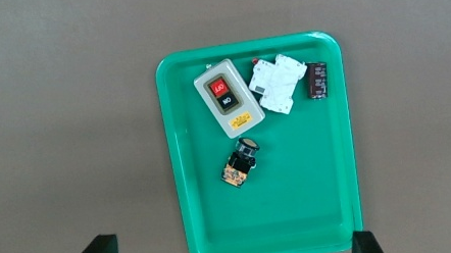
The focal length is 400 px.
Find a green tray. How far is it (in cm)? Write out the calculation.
Pixel: (296, 208)
Opposite edges: (173, 164), (351, 137)
Size in pixels = √((351 − 173)² + (164 − 137)²) = 180 px
Actual size ≈ 26.4 cm
Depth = focal length × actual size / size in pixels = 400 × 26.4 / 180 = 58.7 cm
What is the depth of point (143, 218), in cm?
61.8
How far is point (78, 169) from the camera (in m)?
0.606
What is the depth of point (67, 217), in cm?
61.7
